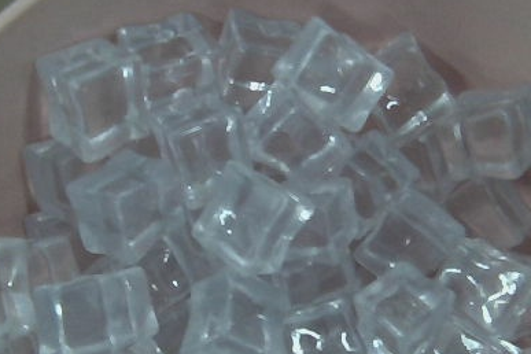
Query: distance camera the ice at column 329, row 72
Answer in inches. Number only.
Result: 7.5
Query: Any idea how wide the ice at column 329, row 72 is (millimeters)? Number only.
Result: 30
